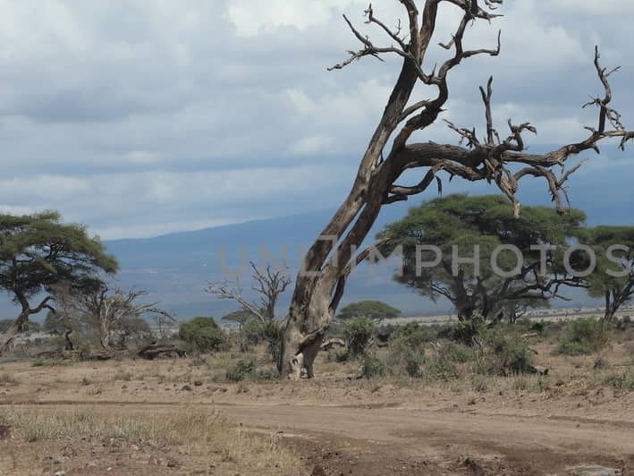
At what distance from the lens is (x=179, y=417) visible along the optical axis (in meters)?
18.9

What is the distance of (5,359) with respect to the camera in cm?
5198

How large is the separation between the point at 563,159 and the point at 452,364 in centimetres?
565

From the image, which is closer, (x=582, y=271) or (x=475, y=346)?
(x=475, y=346)

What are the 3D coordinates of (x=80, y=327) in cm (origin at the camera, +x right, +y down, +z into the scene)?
(-964, 365, 5168)

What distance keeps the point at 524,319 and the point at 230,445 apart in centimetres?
4720

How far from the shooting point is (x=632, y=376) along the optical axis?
25047 millimetres

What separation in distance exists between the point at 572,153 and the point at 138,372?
16.2 m

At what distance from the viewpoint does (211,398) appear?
26865 millimetres

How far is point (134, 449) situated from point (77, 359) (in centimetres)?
3369

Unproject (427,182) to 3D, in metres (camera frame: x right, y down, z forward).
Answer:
(2.57, -1.29, 28.61)

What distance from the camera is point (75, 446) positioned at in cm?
1635

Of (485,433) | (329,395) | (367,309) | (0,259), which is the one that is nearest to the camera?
(485,433)

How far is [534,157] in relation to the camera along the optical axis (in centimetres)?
2771

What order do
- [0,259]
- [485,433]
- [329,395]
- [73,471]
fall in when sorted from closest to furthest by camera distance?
[73,471], [485,433], [329,395], [0,259]

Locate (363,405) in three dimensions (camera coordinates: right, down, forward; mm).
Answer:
(915, 3280, 24214)

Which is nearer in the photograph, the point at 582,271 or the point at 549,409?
the point at 549,409

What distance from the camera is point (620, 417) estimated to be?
2031cm

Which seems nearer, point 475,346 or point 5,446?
point 5,446

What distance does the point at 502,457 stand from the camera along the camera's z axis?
15952 millimetres

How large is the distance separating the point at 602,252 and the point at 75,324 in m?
26.0

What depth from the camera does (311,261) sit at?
29533mm

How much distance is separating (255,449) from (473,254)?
37565 millimetres
